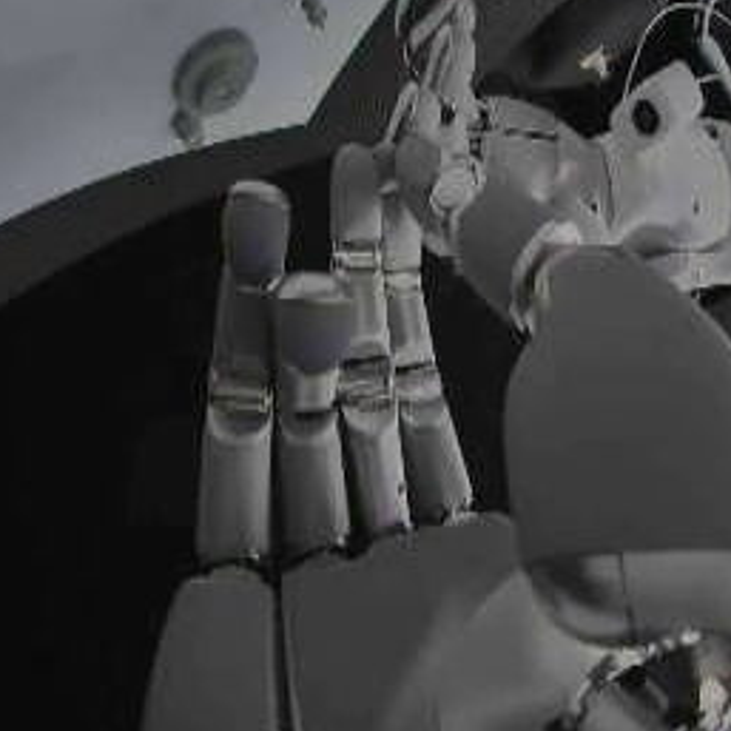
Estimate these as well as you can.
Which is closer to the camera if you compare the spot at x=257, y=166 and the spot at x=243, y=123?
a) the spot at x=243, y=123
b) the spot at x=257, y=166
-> a
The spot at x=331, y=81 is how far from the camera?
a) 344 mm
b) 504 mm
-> a
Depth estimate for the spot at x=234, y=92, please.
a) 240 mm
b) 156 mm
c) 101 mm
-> a
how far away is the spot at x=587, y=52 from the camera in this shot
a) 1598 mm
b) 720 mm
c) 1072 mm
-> c
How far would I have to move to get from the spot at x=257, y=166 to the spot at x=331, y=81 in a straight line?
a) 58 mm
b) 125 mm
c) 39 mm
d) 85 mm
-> b
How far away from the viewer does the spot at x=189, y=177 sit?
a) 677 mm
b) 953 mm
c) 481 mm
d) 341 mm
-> d
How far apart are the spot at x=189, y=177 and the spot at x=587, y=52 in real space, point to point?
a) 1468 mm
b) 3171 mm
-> a
